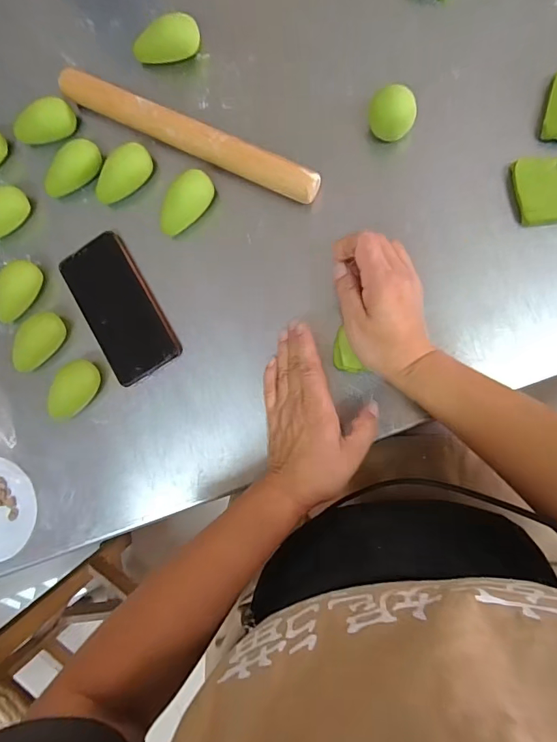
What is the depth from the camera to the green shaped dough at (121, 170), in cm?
47.0
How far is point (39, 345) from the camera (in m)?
0.46
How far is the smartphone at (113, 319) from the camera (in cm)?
47.0
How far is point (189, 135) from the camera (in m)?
0.44
